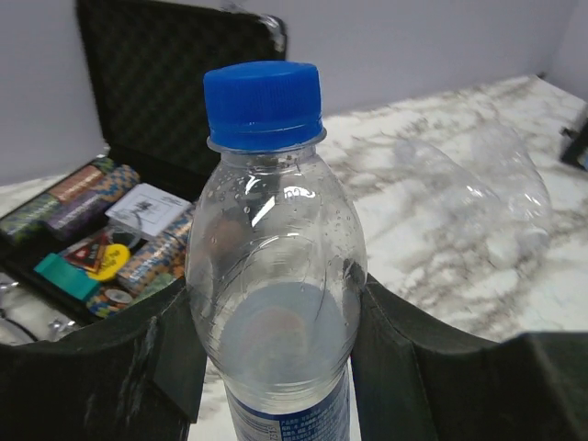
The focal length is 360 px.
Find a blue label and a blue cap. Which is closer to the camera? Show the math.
Blue label: at (323, 422), depth ≈ 11.3 cm
Blue cap: at (262, 103), depth ≈ 8.2 cm
Compare the depths: 8.2 < 11.3
Closer: blue cap
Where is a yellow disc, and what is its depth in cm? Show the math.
Pixel: (117, 253)
Opposite edges: (97, 279), (123, 245)
Apparent size = √((123 - 97)² + (279 - 245)²) = 43 px
Real size ≈ 4.6 cm
Depth = focal length · real size / apparent size = 360 · 4.6 / 43 = 38.5 cm
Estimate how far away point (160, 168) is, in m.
0.502
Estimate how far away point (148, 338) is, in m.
0.077
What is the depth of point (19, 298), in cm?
40.3
